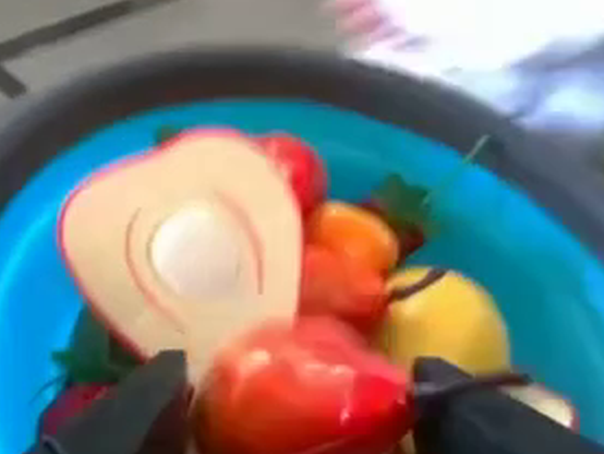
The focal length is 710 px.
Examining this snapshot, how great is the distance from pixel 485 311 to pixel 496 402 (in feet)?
0.349

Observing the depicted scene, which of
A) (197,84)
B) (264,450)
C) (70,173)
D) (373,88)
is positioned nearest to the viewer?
(264,450)

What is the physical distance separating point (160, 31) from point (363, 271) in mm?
2210

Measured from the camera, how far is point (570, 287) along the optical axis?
0.221 metres

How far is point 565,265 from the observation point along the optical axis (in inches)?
8.77

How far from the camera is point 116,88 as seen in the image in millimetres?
195

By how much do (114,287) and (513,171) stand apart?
137 mm

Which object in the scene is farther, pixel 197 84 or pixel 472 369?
pixel 197 84

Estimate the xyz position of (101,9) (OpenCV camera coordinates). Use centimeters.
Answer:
(-64.1, -68.9, 224.3)

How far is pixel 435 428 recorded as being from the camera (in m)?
0.095

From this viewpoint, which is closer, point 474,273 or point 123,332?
point 123,332

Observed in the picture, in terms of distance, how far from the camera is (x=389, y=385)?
0.321 feet

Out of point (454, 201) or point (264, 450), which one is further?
point (454, 201)

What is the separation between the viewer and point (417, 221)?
0.232 metres

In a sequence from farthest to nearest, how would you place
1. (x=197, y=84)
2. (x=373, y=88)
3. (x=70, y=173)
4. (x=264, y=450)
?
1. (x=373, y=88)
2. (x=197, y=84)
3. (x=70, y=173)
4. (x=264, y=450)

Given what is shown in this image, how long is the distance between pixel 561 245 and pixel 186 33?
2.203 metres

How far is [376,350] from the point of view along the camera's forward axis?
18.7 centimetres

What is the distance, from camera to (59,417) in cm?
14.1

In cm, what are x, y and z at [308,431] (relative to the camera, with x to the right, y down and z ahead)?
(0.1, 2.8, 9.5)

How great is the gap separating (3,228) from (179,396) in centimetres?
9.2

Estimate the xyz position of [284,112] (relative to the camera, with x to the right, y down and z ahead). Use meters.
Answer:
(-0.006, -0.036, 0.229)

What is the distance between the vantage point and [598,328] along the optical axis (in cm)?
21.4

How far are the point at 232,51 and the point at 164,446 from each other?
16.0 cm
